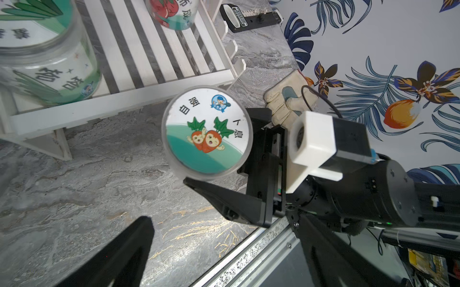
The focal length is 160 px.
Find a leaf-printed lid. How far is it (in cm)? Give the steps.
Location: (206, 129)
Endpoints: (192, 88), (221, 176)
Apparent size = √((221 - 192)² + (176 - 88)²) = 93 px
Real size ≈ 8.4 cm
Distance = focal length · real size / apparent size = 160 · 8.4 / 93 = 14.5 cm
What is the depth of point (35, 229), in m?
0.236
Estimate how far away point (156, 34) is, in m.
0.253
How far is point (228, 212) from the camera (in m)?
0.178
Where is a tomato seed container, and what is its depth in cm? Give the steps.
Location: (175, 13)
Endpoints: (151, 15), (195, 15)
Apparent size = 195 - 151 = 44 px
Real size ≈ 7.2 cm
Distance = focal length · real size / apparent size = 160 · 7.2 / 44 = 26.2 cm
